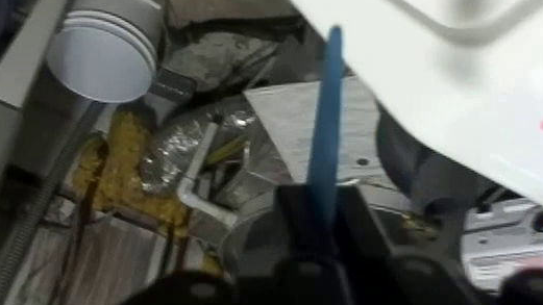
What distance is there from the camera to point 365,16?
54.0 cm

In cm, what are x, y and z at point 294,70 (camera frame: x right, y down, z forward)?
(4.1, -15.7, 146.8)

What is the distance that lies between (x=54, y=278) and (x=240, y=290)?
1577 millimetres

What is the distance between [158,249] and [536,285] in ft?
5.596

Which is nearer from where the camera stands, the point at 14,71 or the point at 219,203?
the point at 14,71

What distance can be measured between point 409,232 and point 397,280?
1.151m

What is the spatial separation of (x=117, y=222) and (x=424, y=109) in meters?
1.286

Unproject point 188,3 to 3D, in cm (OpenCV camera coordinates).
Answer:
(-20.1, -35.7, 181.1)

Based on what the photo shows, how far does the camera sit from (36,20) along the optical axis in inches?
55.11

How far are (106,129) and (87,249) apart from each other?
0.306m

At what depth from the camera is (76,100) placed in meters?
1.746

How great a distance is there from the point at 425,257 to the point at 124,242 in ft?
5.444

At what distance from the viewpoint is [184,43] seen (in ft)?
5.607

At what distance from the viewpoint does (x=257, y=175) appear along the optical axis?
1592 millimetres

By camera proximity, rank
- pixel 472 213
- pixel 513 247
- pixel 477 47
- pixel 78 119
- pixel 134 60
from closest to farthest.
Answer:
1. pixel 477 47
2. pixel 513 247
3. pixel 472 213
4. pixel 134 60
5. pixel 78 119

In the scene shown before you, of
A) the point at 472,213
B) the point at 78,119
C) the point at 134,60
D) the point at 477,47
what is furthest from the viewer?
the point at 78,119

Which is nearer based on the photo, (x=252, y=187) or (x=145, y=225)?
(x=252, y=187)

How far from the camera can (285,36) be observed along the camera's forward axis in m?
1.630

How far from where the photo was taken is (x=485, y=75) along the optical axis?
526mm

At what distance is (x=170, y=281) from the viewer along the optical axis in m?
0.123

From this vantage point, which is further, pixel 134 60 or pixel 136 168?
pixel 136 168

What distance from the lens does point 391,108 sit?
575mm

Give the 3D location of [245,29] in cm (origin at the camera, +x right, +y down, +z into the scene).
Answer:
(-5.9, -26.9, 166.7)
